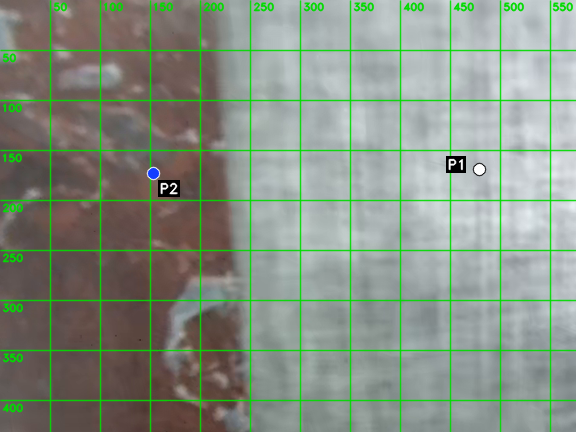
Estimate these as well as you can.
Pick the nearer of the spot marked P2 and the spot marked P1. The nearer one is the spot marked P1.
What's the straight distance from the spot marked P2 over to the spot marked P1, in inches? About 2.1in.
